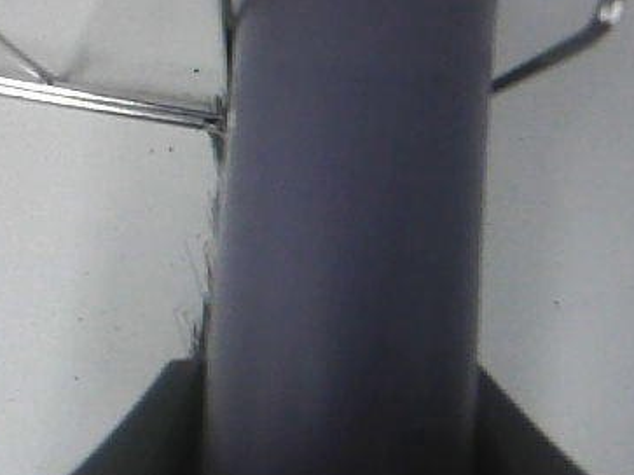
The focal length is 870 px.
How far from the camera would you say pixel (631, 444) is (centimetres)? Reply in plain English.
Answer:
The distance between the lens and pixel (631, 444) is 19.9 centimeters.
does the grey brush handle near (357, 224) exceed 20 centimeters in distance from the camera
(yes/no)
Answer:
no
Tell me whether pixel (364, 79) is closer to the camera than pixel (116, 362). (yes/no)
Answer:
yes
What depth does the camera see pixel (344, 439) at (centimetres)? Reply in plain English.
Answer:
In this image, the depth of pixel (344, 439) is roughly 9.3 centimeters.
What depth would a depth sensor at the camera report for pixel (451, 467) (centimetres)? Reply in plain English.
Answer:
The distance between the lens and pixel (451, 467) is 9.8 centimeters.
How far away does pixel (215, 364) sit from the point where this was shot (centimetres)? Reply in plain English.
Answer:
Relative to the camera, pixel (215, 364) sits at a depth of 10.2 centimeters.
distance camera pixel (131, 393)
Report lengths in centimetres. Reply in plain English.
Answer:
The picture puts pixel (131, 393) at a depth of 19.0 centimeters.
